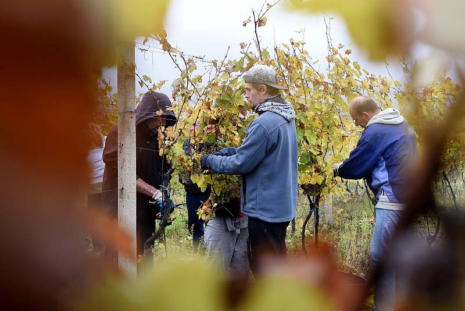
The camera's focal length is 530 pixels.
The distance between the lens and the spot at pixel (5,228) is 42.8 in.
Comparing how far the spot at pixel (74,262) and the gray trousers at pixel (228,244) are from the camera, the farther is the gray trousers at pixel (228,244).
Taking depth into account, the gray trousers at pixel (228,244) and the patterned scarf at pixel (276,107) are 41.7 in apart.
